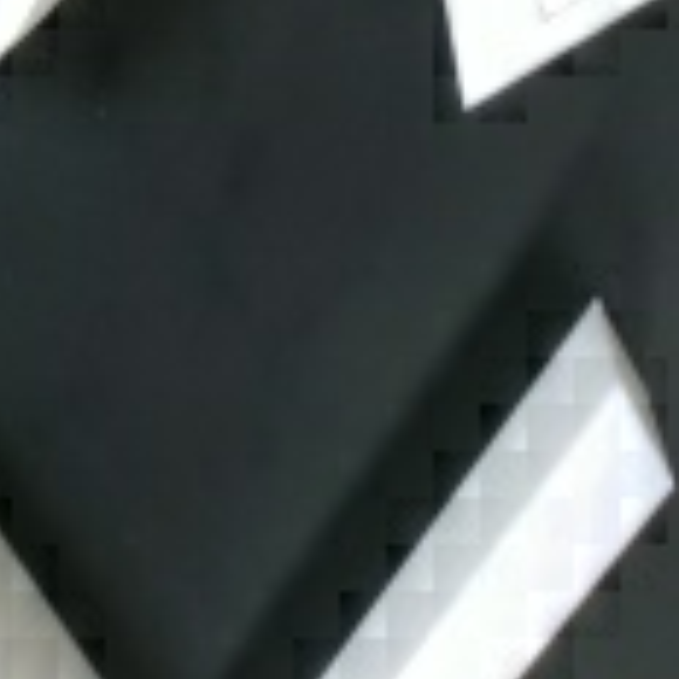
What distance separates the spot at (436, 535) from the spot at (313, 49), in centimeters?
About 8.1 cm
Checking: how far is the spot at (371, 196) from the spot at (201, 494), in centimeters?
About 7.0 cm
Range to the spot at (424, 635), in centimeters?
About 23.4 cm
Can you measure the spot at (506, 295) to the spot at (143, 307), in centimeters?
About 9.7 cm
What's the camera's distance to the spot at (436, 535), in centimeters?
About 25.1 cm
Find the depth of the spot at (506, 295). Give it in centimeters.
About 24.1 cm
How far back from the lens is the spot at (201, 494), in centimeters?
About 26.2 cm
